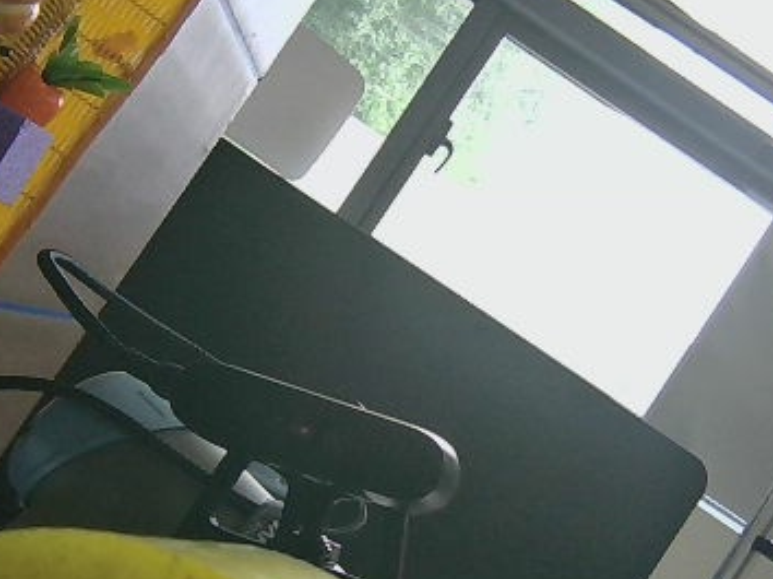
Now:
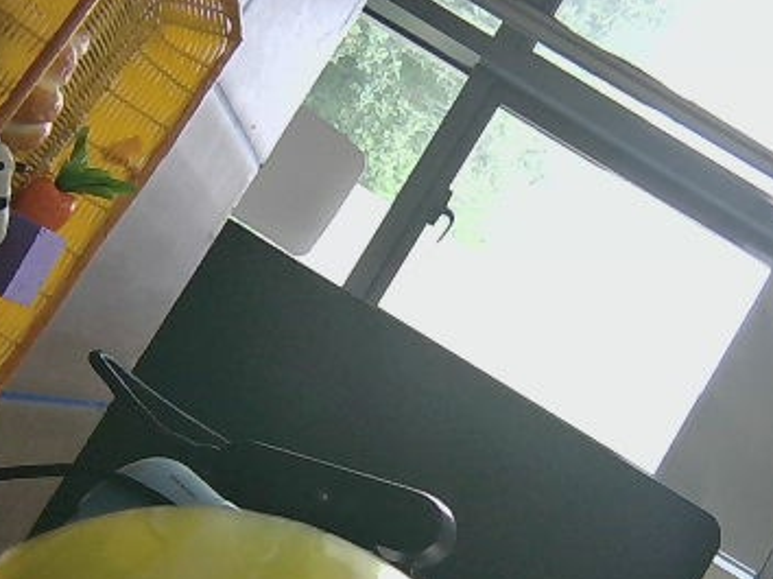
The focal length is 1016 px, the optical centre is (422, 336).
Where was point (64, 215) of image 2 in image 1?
[51, 109]
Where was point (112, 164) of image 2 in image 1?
[104, 59]
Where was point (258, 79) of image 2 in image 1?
out of view
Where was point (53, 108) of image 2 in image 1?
out of view
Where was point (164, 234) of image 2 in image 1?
[156, 143]
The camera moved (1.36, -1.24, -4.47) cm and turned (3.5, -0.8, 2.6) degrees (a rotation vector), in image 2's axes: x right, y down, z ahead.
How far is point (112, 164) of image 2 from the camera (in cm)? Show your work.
Same point in image 1: (104, 59)
Lens distortion: small
Without the rotation = (104, 59) rotated by (-3.5, 0.8, -2.6) degrees = (113, 140)
Shift in y = 140 − 164 = -24 px
Pixels from centre = 140 − 336 = -196 px
Depth = (focal length × move down − pixels from centre × move ahead) ÷ shift = (1016 × (-1.24) − (-196) × (-4.47)) ÷ (-24) = (-1259.84 − 876.12) ÷ (-24) = -2135.96 ÷ (-24) = 89.0 cm
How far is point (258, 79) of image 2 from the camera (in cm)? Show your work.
Same point in image 1: out of view, so can't triangulate
Depth ≈ 124.9 cm
